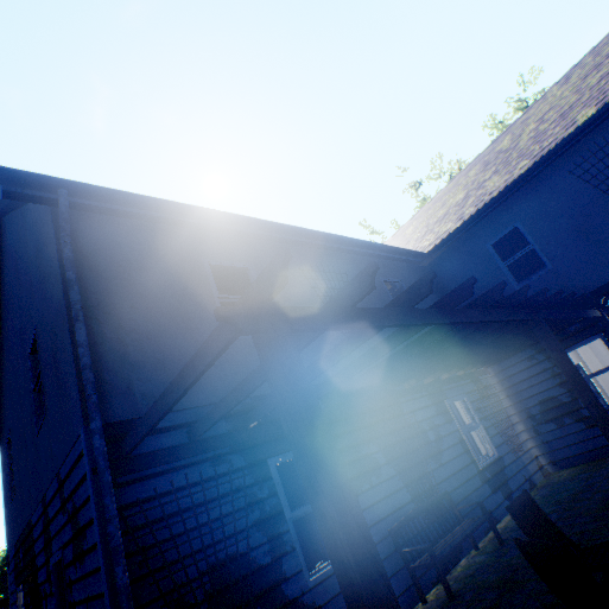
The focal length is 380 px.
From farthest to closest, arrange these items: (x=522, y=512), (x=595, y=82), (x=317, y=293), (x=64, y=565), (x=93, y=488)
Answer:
(x=595, y=82), (x=317, y=293), (x=64, y=565), (x=93, y=488), (x=522, y=512)

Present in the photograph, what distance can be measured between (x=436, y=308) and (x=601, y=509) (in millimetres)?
4832

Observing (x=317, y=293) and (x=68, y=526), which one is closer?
(x=68, y=526)

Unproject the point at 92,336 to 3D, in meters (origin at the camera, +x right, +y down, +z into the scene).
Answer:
(-2.64, 0.41, 4.86)

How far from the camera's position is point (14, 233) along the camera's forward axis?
28.3 ft

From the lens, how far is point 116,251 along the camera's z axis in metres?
5.79

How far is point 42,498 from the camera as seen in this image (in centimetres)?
630

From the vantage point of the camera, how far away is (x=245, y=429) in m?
5.25

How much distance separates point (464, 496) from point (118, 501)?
6176 millimetres

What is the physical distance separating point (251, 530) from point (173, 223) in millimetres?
4913

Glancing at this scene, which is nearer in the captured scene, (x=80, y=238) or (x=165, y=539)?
(x=165, y=539)

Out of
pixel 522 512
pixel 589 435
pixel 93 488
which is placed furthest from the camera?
pixel 589 435

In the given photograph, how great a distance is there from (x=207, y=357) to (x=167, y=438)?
8.10 feet

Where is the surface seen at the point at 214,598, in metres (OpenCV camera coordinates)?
(-0.95, 3.14, 3.97)

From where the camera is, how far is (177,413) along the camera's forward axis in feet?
16.1

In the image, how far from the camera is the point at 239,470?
16.1 feet

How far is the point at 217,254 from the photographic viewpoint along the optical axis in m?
6.98

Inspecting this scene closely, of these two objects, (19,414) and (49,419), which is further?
(19,414)

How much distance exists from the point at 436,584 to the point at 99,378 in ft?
18.8

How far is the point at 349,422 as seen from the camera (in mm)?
6500

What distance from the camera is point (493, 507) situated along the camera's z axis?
7411 mm

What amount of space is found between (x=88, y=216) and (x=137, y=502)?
410 centimetres

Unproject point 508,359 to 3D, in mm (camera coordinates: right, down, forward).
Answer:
(5670, 1525, 10207)
